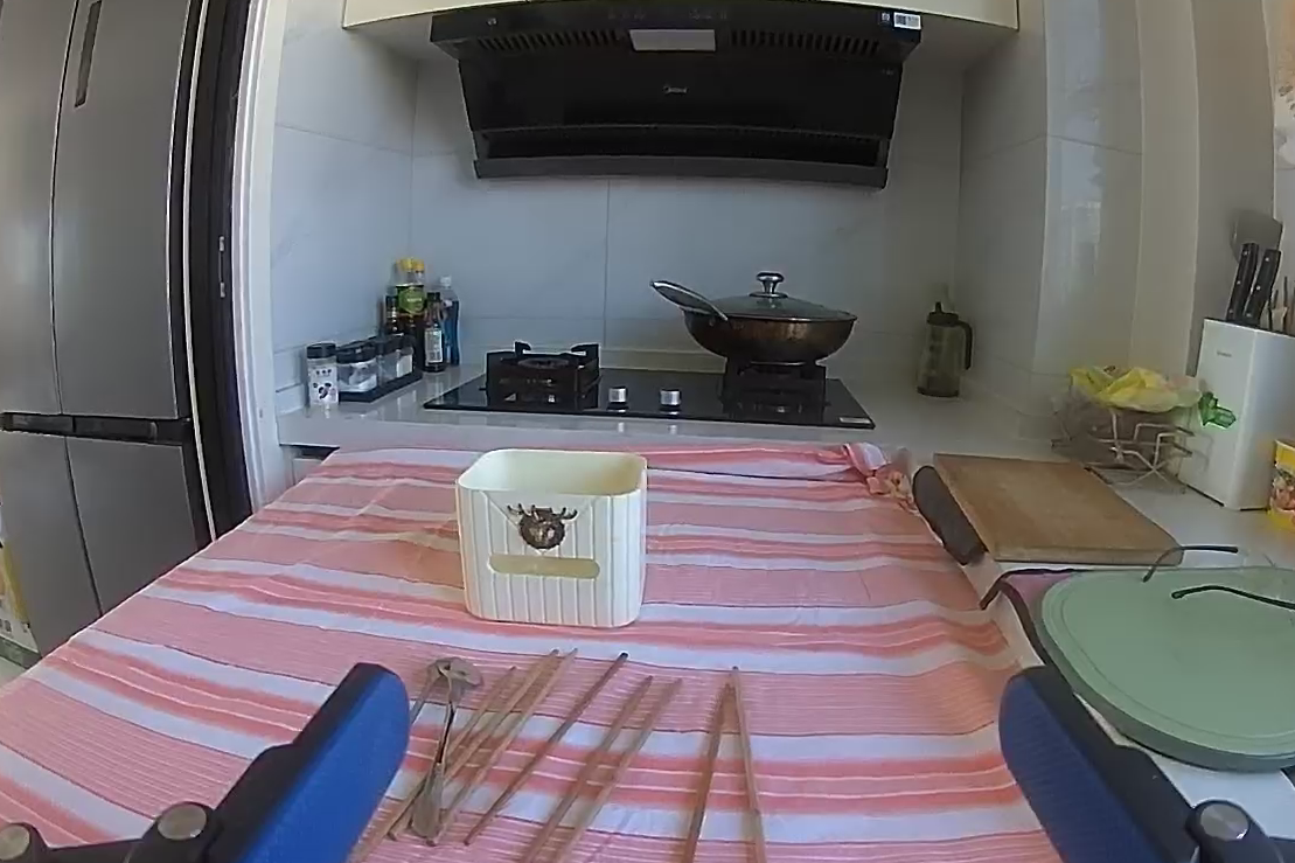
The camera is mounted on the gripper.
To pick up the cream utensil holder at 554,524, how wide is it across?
roughly 16.2 cm
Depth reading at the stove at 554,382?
roughly 128.8 cm
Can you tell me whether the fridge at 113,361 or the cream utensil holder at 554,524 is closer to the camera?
the cream utensil holder
